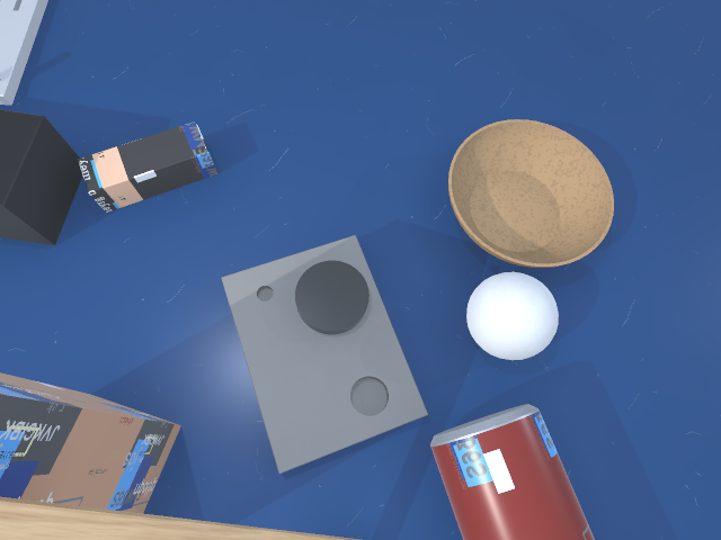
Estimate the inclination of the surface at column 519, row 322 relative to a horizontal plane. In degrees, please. 25
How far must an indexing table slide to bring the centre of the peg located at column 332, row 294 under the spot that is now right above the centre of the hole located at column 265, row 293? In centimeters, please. 4.5
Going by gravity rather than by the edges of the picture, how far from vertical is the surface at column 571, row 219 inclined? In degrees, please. 44
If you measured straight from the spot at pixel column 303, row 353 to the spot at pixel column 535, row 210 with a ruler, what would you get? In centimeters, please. 20.7
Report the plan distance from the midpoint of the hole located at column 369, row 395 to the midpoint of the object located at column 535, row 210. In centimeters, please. 18.1
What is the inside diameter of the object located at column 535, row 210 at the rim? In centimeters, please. 11.4
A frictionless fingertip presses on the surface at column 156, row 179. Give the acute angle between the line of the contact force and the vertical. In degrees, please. 90
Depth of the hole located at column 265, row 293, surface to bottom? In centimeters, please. 0.5
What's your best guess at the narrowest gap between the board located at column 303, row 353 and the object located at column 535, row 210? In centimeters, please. 6.9
